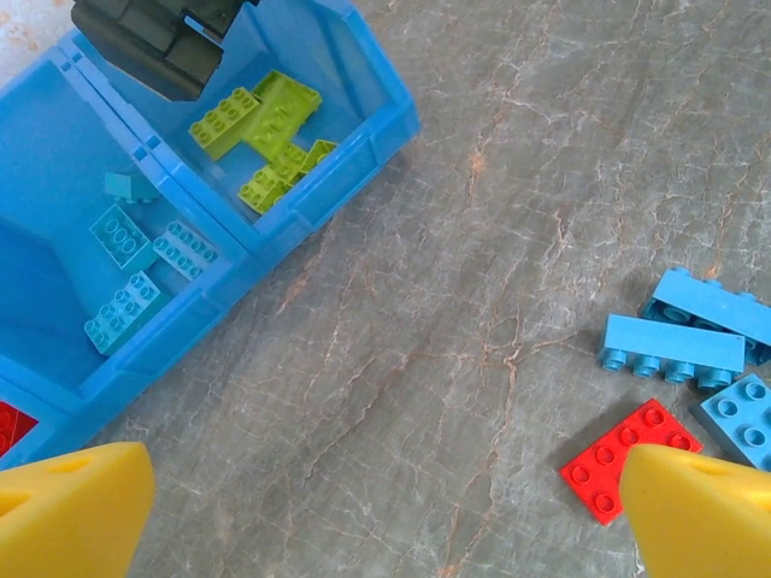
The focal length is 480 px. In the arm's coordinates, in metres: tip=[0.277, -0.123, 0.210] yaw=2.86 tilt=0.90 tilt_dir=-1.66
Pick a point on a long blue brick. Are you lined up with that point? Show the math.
Long blue brick: pixel (683, 300)
Going straight down, the gripper lands at: (471, 491)
Gap right in the image ≈ 0.123 m
Gap up in the image ≈ 0.091 m
Image right, in the arm's axes = (cos(yaw), sin(yaw)) = (cos(2.86), sin(2.86)) = (-0.961, 0.278)
Image up, in the arm's axes = (-sin(yaw), cos(yaw)) = (-0.278, -0.961)
Move = gap right × image right + gap up × image up = 0.123 × (-0.961, 0.278) + 0.091 × (-0.278, -0.961) = (-0.144, -0.053) m
Target = tip + move = (0.277, -0.123) + (-0.144, -0.053) = (0.133, -0.176) m
Distance to move = √((-0.144)² + (-0.053)²) = 0.153 m
Lined up (within 0.02 m)? 0.153 ≥ 0.02, so no
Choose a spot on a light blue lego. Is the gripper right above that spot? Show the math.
Light blue lego: pixel (648, 346)
Going straight down, the gripper lands at: (471, 491)
Gap right in the image ≈ 0.100 m
Gap up in the image ≈ 0.067 m
Image right, in the arm's axes = (cos(yaw), sin(yaw)) = (cos(2.86), sin(2.86)) = (-0.961, 0.278)
Image up, in the arm's axes = (-sin(yaw), cos(yaw)) = (-0.278, -0.961)
Move = gap right × image right + gap up × image up = 0.100 × (-0.961, 0.278) + 0.067 × (-0.278, -0.961) = (-0.115, -0.037) m
Target = tip + move = (0.277, -0.123) + (-0.115, -0.037) = (0.162, -0.160) m
Distance to move = √((-0.115)² + (-0.037)²) = 0.121 m
Lined up (within 0.02 m)? 0.121 ≥ 0.02, so no
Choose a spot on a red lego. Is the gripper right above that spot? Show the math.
Red lego: pixel (593, 472)
Going straight down, the gripper lands at: (471, 491)
Gap right in the image ≈ 0.065 m
Gap up in the image ≈ 0.007 m
Image right, in the arm's axes = (cos(yaw), sin(yaw)) = (cos(2.86), sin(2.86)) = (-0.961, 0.278)
Image up, in the arm's axes = (-sin(yaw), cos(yaw)) = (-0.278, -0.961)
Move = gap right × image right + gap up × image up = 0.065 × (-0.961, 0.278) + 0.007 × (-0.278, -0.961) = (-0.064, 0.011) m
Target = tip + move = (0.277, -0.123) + (-0.064, 0.011) = (0.213, -0.112) m
Distance to move = √((-0.064)² + 0.011²) = 0.065 m
Lined up (within 0.02 m)? 0.065 ≥ 0.02, so no
